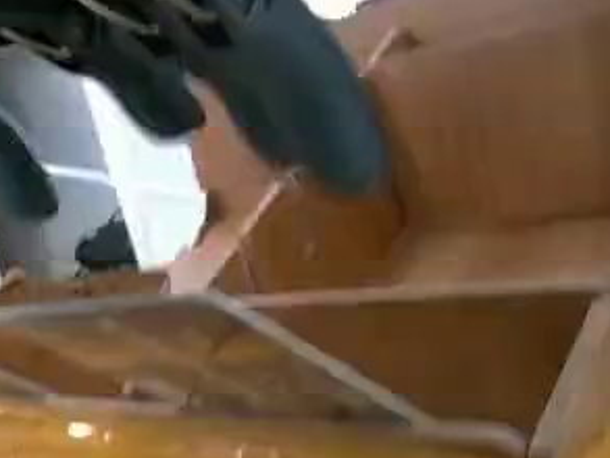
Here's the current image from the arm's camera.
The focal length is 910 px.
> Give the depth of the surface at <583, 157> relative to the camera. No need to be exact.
roughly 26 cm
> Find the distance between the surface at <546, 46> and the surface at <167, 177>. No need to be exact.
roughly 33 cm
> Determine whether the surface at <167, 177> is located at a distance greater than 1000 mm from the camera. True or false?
false
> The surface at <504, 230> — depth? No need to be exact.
roughly 28 cm
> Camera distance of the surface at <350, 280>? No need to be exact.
roughly 27 cm
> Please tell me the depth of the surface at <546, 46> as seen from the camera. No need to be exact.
roughly 26 cm
